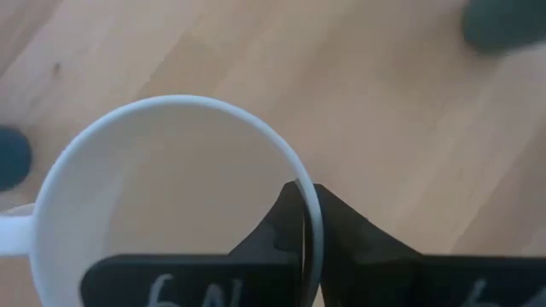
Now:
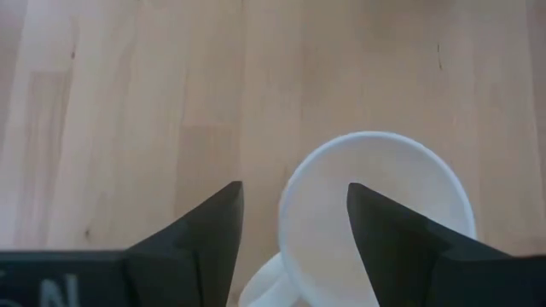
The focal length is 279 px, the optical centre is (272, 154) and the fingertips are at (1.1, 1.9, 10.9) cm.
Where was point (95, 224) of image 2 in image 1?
[67, 67]
